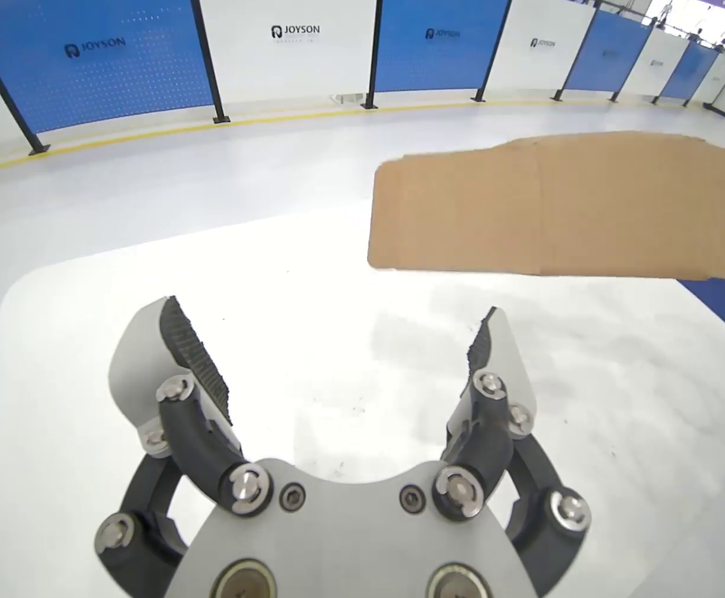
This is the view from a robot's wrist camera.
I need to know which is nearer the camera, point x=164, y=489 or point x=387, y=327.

point x=164, y=489

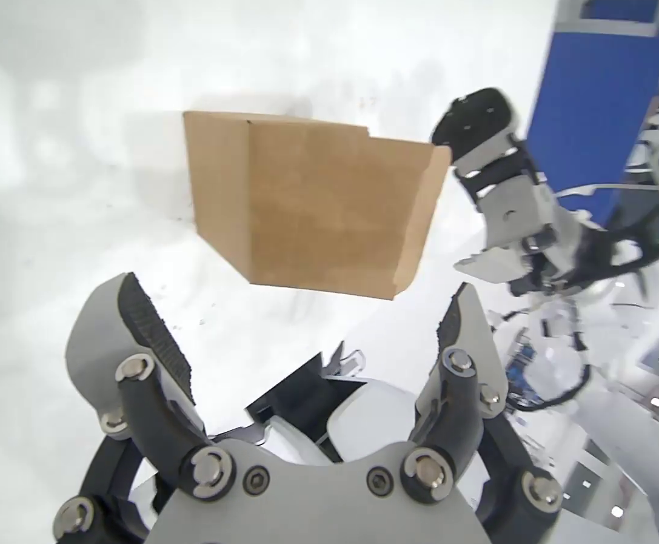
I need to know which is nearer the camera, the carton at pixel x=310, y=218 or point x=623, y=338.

carton at pixel x=310, y=218

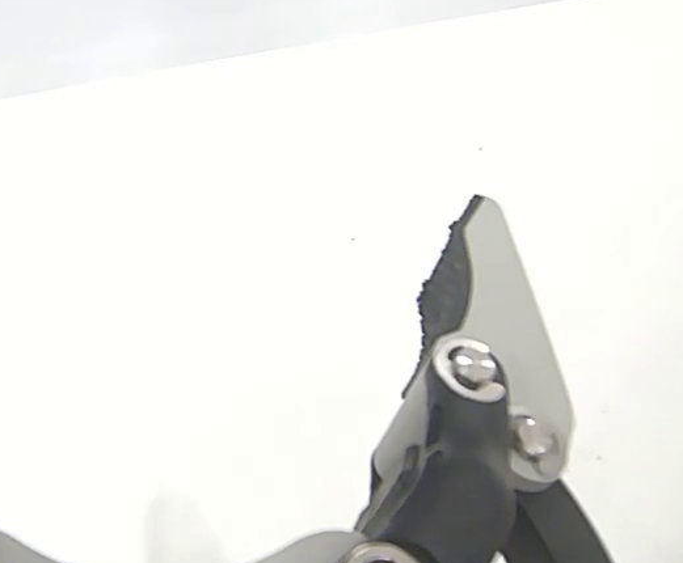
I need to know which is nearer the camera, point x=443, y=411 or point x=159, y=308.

point x=443, y=411

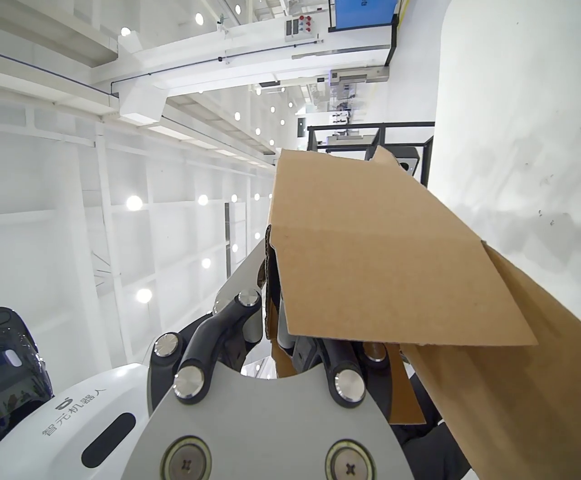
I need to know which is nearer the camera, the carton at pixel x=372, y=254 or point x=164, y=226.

carton at pixel x=372, y=254

